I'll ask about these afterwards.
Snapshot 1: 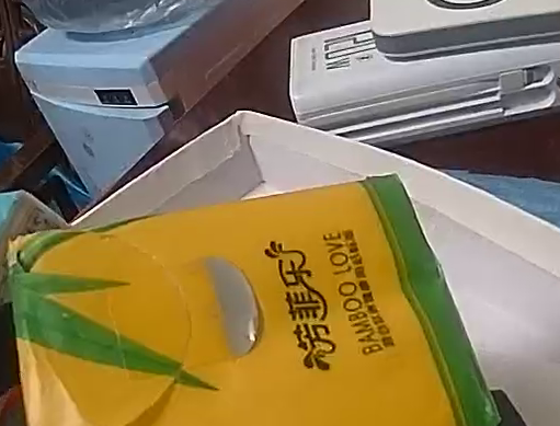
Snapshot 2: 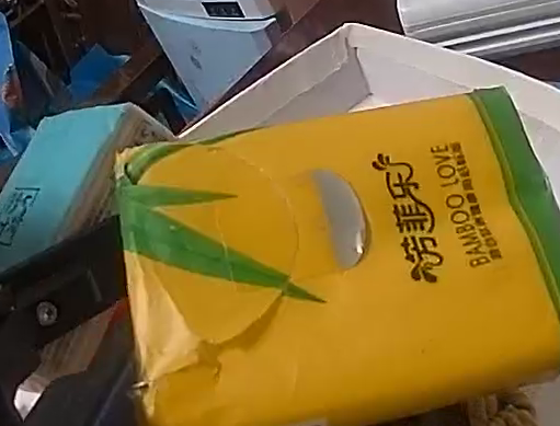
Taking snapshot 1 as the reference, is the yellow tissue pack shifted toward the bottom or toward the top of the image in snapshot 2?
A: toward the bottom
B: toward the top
B
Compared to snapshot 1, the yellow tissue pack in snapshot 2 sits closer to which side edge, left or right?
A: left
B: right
B
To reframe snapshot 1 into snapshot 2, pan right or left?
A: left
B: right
A
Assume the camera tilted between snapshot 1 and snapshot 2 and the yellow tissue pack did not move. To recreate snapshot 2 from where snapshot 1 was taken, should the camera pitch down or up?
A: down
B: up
A
